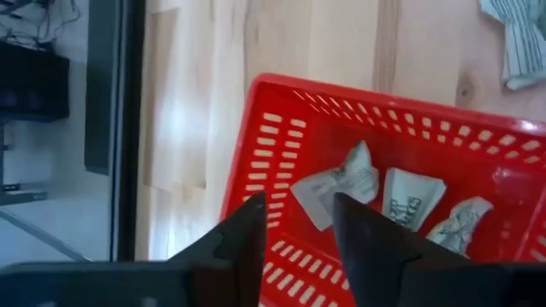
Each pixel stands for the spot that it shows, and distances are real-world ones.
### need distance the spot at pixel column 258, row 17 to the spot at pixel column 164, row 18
4.4 in.

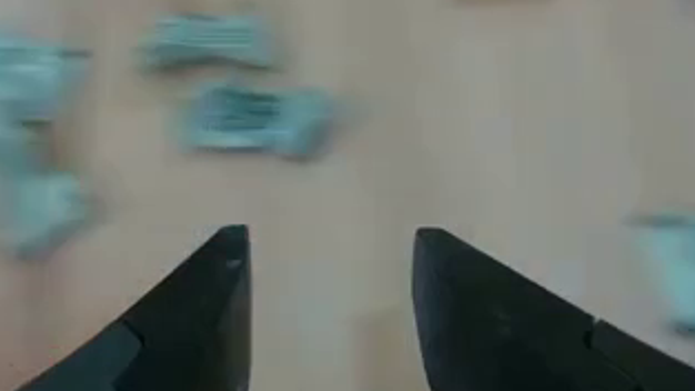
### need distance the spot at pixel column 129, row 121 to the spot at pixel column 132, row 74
0.7 in.

